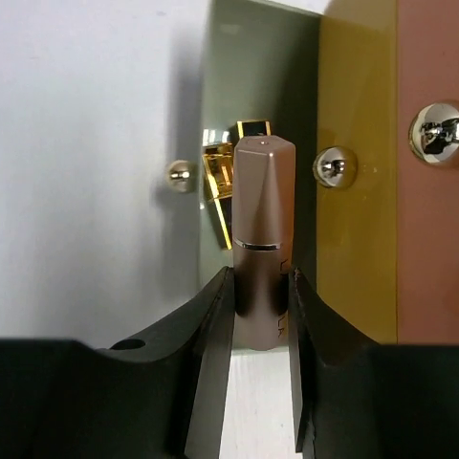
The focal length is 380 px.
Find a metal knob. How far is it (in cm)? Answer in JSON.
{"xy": [445, 133], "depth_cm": 11.4}
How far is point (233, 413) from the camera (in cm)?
31.3
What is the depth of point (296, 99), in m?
0.255
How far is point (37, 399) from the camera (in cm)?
3.2
